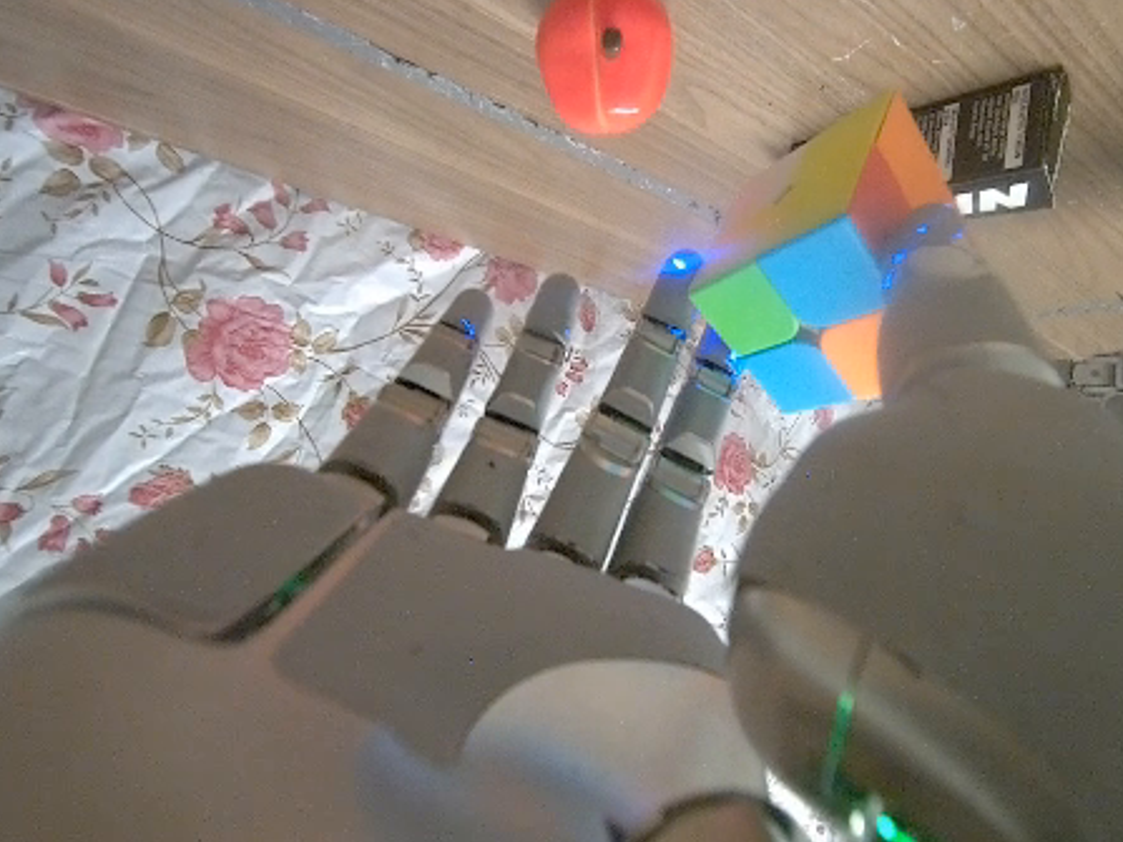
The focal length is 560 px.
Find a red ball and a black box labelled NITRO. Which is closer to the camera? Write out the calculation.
Red ball: pixel (604, 46), depth ≈ 22.3 cm
Black box labelled NITRO: pixel (993, 131), depth ≈ 26.5 cm
Depths: 22.3 < 26.5
Answer: red ball
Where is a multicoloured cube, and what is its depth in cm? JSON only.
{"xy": [832, 214], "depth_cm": 11.8}
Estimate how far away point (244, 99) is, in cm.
38.2
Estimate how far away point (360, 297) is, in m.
0.557
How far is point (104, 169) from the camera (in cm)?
45.5
